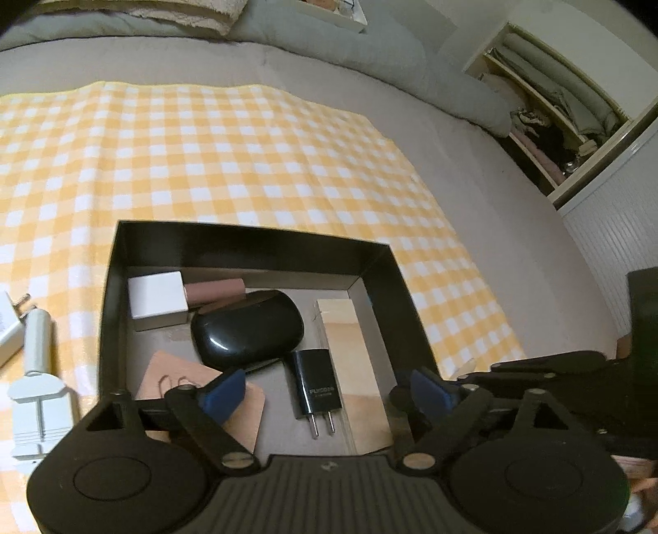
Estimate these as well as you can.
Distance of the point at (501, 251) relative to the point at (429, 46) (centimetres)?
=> A straight line from the point at (429, 46) to the point at (501, 251) would be 112.3 cm long.
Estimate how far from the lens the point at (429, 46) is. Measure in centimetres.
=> Measured from the camera, the point at (429, 46) is 96.9 cm away.
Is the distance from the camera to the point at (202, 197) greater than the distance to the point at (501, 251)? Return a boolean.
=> false
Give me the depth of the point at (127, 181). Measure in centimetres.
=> As far as I can tell, the point at (127, 181) is 22.8 cm from the camera.
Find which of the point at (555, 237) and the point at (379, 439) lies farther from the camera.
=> Measured from the camera, the farther of the point at (555, 237) and the point at (379, 439) is the point at (555, 237).
